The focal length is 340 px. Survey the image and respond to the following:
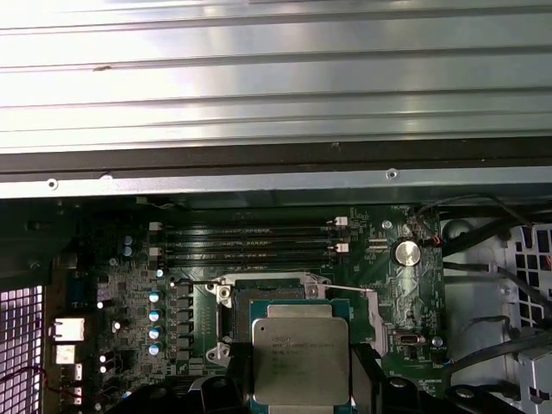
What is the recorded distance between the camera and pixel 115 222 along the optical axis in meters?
0.288

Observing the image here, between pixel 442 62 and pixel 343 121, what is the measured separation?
103 mm

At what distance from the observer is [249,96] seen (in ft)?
1.030

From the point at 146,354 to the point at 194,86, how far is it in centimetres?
23.9

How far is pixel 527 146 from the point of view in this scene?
13.1cm

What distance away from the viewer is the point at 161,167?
0.447 ft

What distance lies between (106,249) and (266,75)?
20.9 centimetres

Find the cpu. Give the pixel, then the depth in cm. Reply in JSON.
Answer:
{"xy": [299, 361], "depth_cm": 15.0}

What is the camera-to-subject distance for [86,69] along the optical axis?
1.062 ft

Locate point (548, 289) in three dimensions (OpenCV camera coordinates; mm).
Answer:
(200, 56, 246)

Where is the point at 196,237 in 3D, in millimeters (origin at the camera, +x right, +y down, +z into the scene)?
(-65, 21, 284)

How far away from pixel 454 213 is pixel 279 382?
8.72 inches

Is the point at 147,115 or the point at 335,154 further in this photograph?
the point at 147,115

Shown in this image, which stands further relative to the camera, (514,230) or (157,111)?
(157,111)

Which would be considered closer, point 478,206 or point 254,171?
point 254,171

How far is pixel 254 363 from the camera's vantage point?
0.150 metres

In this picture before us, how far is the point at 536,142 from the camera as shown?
0.429 feet

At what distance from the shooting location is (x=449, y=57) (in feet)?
1.001
